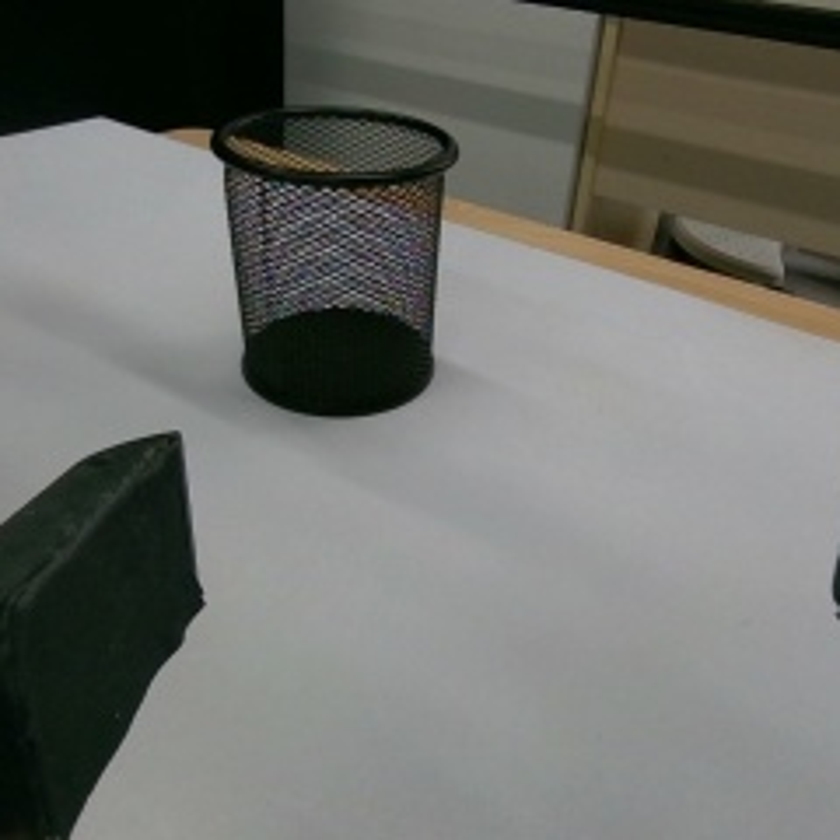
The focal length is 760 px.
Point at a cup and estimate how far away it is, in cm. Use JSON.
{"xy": [334, 264], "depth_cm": 26.9}
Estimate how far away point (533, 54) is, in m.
1.431
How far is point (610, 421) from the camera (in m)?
0.317
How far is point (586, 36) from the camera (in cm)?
136.5
